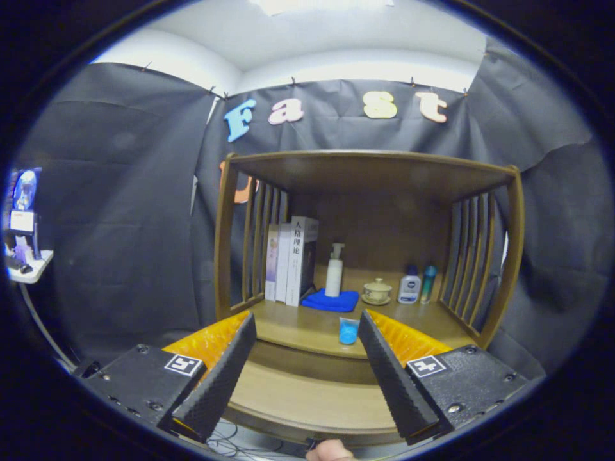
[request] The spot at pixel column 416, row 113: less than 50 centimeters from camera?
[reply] No
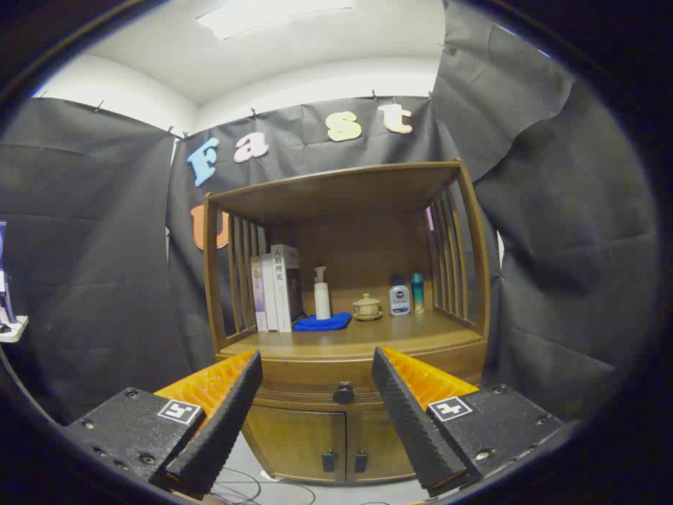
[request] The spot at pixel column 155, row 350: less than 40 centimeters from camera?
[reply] No
